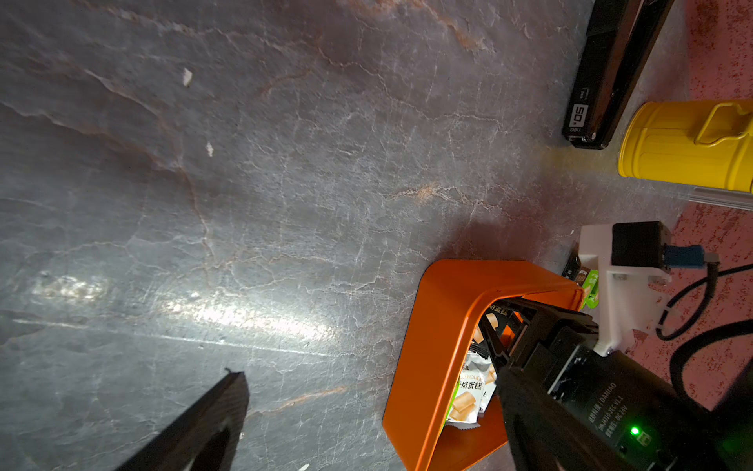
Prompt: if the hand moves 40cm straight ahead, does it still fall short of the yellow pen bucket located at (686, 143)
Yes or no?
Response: No.

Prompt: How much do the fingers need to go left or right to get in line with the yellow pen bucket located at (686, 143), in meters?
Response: 0.349m right.

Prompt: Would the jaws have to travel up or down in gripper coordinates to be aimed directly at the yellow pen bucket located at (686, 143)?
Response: Up.

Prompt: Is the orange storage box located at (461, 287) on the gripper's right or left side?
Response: Right.

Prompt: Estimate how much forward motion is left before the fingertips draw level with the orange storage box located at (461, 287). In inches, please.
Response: 4.0in.

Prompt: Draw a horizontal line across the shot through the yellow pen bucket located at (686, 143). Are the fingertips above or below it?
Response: Below.

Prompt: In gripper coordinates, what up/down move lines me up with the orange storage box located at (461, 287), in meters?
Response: 0.038m down.

